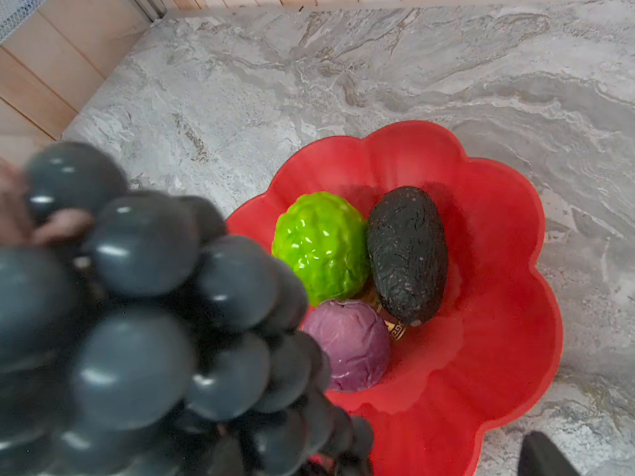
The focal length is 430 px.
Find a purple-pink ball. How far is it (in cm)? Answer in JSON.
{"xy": [347, 327], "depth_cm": 26.1}
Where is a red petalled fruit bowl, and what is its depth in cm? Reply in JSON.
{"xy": [471, 370], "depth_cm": 26.2}
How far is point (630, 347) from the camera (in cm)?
25.1
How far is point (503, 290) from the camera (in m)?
0.269
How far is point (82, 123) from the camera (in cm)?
62.7
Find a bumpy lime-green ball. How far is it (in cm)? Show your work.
Position in the image: (321, 228)
Opposite edges: (293, 204), (360, 290)
Size in pixels = sqrt((360 - 293)^2 + (290 - 204)^2) = 109 px
Physical size ≈ 7.2 cm
Depth = focal length * physical size / size in pixels = 430 * 7.2 / 109 = 28.4 cm
